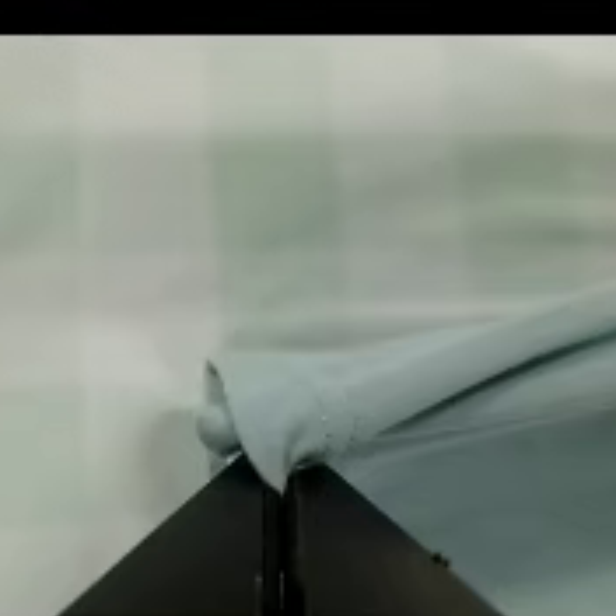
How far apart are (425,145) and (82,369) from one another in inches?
4.74

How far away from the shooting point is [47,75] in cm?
24.2

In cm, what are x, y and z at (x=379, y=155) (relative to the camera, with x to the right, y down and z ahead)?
(2.1, -4.5, 25.3)

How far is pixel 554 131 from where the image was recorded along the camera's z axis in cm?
26.4

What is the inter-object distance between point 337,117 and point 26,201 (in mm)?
93

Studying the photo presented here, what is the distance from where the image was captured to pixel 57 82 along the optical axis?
0.794 ft

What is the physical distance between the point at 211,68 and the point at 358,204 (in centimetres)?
5.9

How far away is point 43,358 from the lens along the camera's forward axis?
225mm

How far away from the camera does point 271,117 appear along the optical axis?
25.0cm

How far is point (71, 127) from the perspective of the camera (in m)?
0.240

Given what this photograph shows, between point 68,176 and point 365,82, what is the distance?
0.305 ft

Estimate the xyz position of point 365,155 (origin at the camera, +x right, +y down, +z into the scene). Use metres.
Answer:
(0.017, -0.045, 0.252)

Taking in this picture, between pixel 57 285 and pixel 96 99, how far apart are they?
56 mm

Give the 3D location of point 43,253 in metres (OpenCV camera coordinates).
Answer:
(-0.073, -0.015, 0.231)

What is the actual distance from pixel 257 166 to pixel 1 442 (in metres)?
0.105

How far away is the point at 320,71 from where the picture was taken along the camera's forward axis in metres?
0.256

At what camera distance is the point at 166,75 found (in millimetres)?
248

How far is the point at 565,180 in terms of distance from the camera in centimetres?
26.1
